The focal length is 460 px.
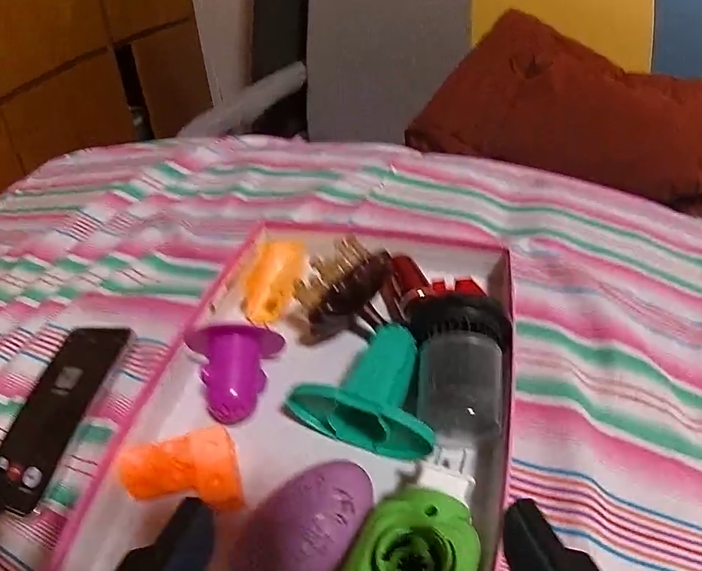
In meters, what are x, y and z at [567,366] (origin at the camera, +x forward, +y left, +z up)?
(0.248, -0.128, -0.044)

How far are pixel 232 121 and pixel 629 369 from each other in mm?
743

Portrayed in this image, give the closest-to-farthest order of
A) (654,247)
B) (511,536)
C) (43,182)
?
(511,536), (654,247), (43,182)

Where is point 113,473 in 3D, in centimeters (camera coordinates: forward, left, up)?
(19.3, 11.9, -8.8)

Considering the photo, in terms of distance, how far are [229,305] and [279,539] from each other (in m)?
0.177

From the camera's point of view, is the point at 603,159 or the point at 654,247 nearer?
the point at 654,247

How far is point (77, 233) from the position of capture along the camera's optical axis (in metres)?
0.446

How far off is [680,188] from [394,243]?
1.353 feet

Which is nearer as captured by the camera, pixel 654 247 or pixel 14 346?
pixel 14 346

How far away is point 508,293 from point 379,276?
83 mm

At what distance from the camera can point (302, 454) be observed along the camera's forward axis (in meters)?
0.219

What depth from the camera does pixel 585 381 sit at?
244mm

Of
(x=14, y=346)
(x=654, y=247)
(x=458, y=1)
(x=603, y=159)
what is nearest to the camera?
(x=14, y=346)

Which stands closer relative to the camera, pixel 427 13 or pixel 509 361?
pixel 509 361

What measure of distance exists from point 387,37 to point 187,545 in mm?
1014

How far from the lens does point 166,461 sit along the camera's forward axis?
19.6 centimetres

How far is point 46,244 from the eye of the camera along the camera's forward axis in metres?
0.436

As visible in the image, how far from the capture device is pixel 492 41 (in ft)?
1.746

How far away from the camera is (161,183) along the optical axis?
0.504 m

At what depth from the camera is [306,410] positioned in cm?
22.6

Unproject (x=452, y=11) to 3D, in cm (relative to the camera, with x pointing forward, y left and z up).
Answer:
(81.8, -20.0, 57.5)

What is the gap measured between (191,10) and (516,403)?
4.862ft

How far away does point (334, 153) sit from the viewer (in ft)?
1.691
